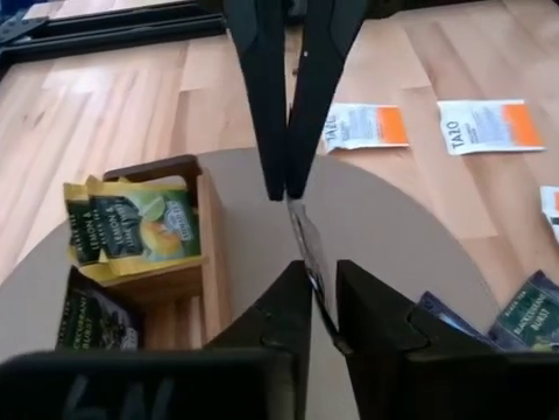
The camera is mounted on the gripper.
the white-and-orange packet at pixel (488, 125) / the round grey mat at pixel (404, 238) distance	6.0 in.
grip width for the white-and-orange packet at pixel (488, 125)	3.4 in.
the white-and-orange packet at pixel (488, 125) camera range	13.8 in.
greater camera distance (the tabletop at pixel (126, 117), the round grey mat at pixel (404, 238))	The tabletop.
